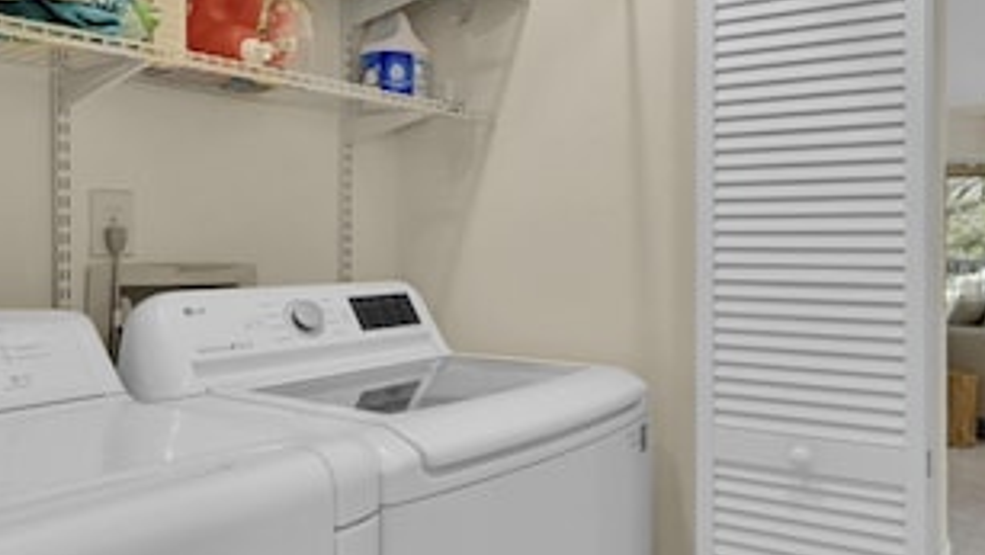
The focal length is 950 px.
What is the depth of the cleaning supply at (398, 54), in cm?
197.1
